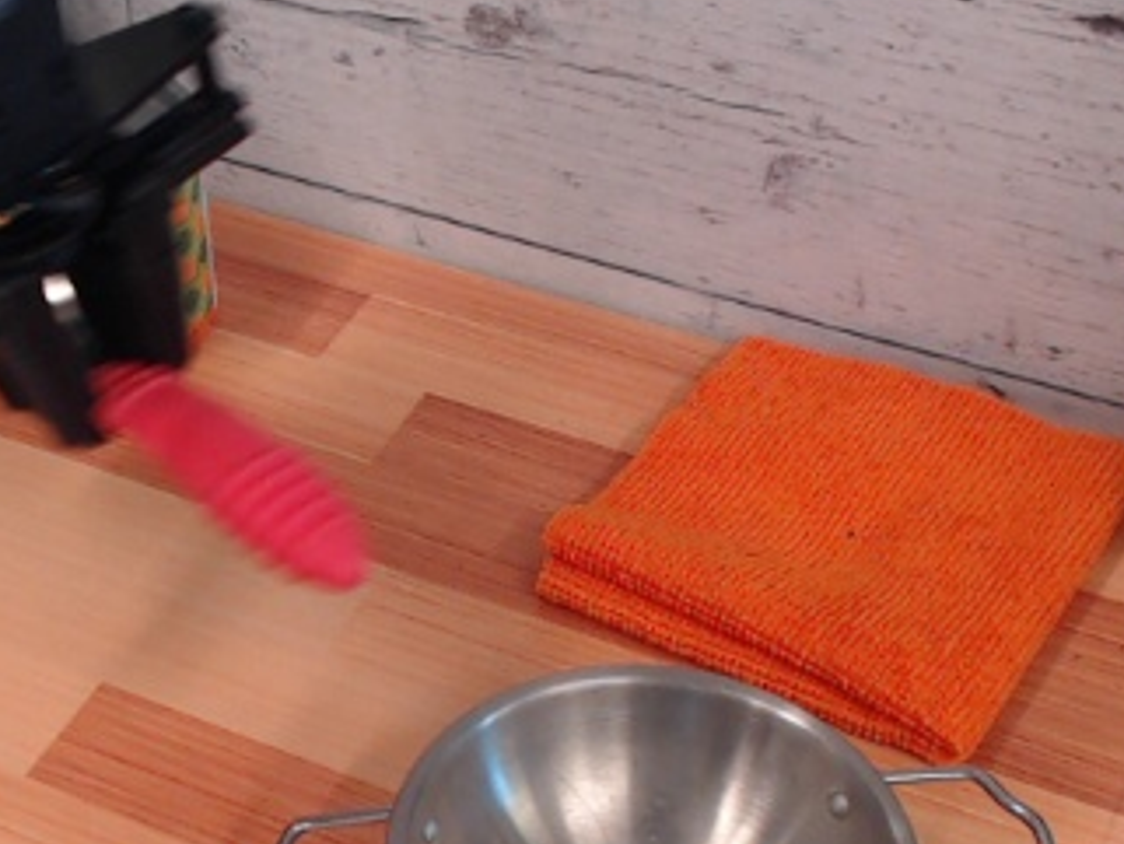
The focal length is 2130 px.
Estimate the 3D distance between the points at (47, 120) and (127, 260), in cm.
4.1
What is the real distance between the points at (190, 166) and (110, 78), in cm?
2.8
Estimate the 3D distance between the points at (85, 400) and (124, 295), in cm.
2.6
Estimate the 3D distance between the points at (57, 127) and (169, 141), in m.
0.035
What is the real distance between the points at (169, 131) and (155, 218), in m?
0.021
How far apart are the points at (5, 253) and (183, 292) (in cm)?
4.5
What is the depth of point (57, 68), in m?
0.397
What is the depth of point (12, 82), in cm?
39.1
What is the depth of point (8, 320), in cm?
41.1
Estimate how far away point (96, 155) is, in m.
0.423
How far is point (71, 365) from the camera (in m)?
0.429
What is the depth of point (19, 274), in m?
0.408
